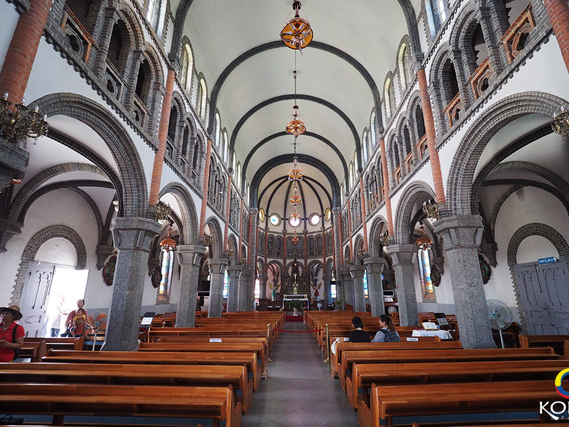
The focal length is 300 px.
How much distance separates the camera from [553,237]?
9.77 metres

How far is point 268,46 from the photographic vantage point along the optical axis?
15594mm

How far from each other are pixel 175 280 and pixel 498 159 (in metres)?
18.6

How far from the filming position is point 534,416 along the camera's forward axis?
3.31 metres

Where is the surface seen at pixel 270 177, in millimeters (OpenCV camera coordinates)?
(-1462, -3871, 32073)

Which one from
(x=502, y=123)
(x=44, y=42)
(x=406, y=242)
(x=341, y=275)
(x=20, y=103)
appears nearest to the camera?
(x=20, y=103)

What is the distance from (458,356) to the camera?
175 inches

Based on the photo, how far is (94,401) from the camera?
8.34 feet

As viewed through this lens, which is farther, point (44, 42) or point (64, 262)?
point (64, 262)

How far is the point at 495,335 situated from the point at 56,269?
16526mm

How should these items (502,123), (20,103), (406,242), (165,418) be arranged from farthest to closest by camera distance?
(406,242) → (502,123) → (20,103) → (165,418)

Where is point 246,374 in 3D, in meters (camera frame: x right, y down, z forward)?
(-0.49, 2.14, 3.96)

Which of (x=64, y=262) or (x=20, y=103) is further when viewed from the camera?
(x=64, y=262)

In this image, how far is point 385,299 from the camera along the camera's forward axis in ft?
67.3

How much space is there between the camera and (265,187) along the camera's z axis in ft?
106

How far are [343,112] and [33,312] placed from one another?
745 inches

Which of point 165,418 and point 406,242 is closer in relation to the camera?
point 165,418

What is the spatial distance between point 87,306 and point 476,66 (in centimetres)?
1649

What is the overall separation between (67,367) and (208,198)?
11.1 meters

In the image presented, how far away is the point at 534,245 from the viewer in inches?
419

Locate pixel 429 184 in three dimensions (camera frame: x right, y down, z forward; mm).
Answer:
(4644, -938, 9252)

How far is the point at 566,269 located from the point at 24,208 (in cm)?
1787

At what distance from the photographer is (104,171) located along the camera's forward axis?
28.0 feet
